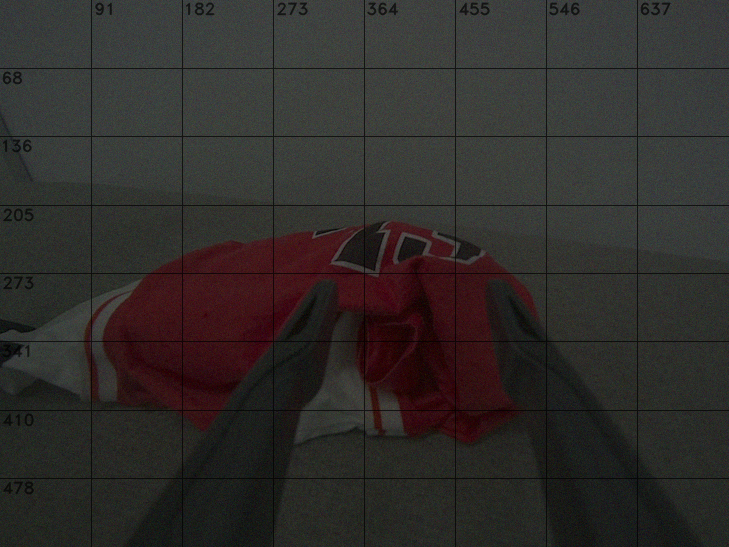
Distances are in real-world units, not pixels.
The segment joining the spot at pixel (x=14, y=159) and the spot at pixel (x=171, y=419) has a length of 97.8 centimeters.
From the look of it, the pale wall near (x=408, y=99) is 52.0 centimeters from the camera.
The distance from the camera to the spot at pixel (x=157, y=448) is 18.7 centimeters.
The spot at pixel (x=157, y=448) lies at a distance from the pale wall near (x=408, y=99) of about 49.8 centimeters.
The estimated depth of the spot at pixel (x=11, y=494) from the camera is 17.4 centimeters.
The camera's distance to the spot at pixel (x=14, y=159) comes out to 84.5 centimeters.
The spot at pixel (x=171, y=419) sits 20.0 centimeters from the camera.
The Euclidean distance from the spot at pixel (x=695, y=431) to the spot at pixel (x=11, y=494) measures 33.7 centimeters.
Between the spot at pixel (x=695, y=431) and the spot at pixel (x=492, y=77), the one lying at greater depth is the spot at pixel (x=492, y=77).
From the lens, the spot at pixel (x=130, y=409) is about 20.5 centimeters away.
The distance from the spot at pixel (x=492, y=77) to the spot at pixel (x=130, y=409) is 51.6 centimeters.
